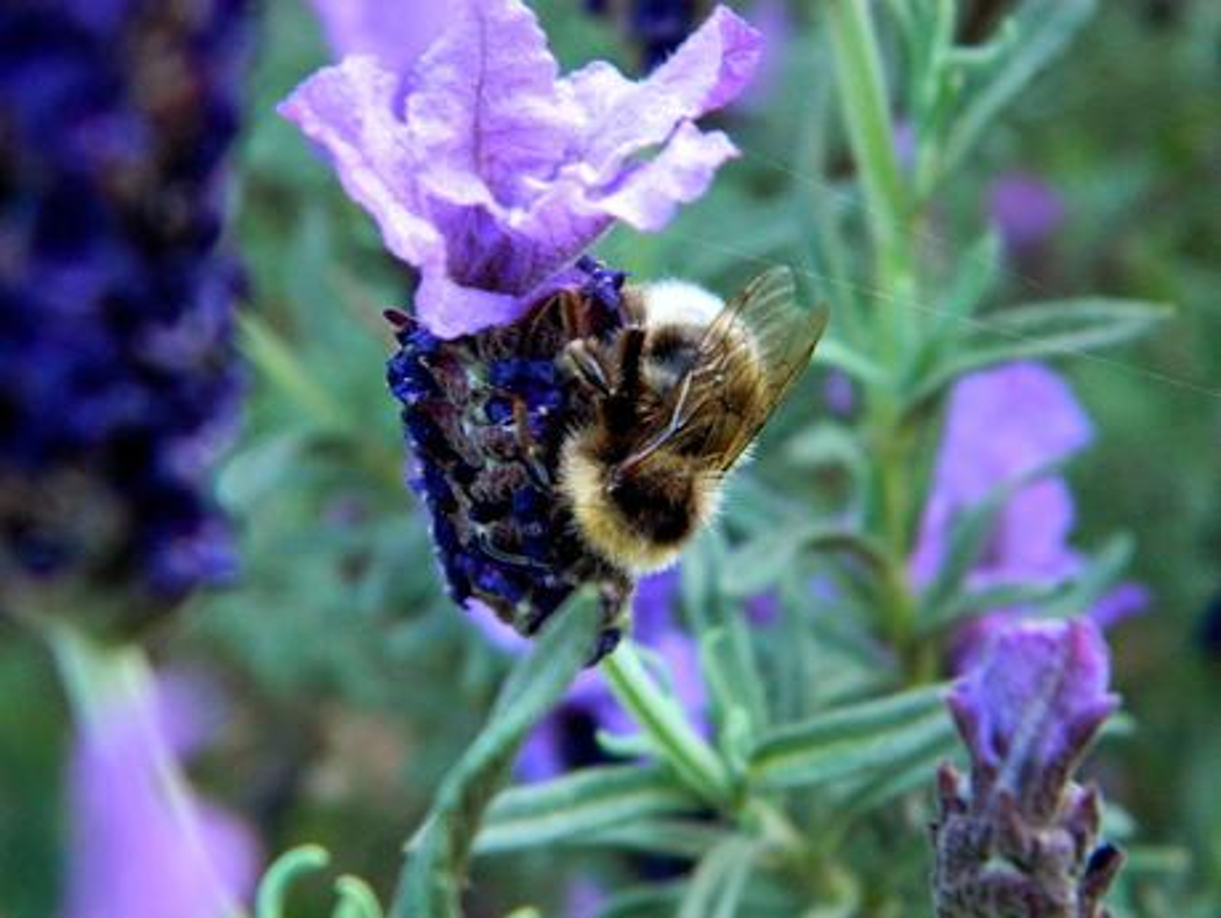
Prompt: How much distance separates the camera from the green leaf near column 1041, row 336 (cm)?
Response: Roughly 23.9 centimeters.

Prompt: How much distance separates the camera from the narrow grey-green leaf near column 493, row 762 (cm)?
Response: Roughly 17.7 centimeters.

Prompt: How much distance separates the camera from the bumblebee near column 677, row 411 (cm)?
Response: Roughly 17.6 centimeters.

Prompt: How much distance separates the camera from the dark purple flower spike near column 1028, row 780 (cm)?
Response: Roughly 17.9 centimeters.

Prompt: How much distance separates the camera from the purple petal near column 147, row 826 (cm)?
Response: Roughly 19.6 centimeters.

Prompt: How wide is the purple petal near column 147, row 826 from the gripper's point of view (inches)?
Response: Roughly 0.3 inches.

